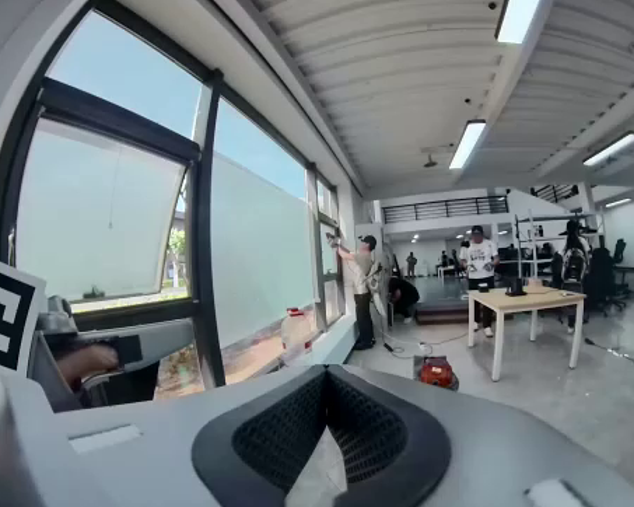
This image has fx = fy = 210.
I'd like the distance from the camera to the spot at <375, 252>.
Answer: ~2.97m
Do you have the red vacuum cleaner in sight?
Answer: Yes
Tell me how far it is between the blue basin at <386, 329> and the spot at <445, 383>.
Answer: This image doesn't seem to have a blue basin in it.
